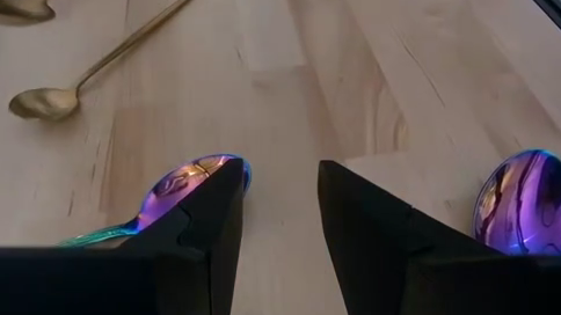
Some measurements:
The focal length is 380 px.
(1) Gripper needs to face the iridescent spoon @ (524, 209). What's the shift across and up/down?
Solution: 0.12 m right and 0.04 m down should do it.
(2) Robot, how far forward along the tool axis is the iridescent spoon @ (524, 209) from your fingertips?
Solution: The iridescent spoon @ (524, 209): 0.05 m.
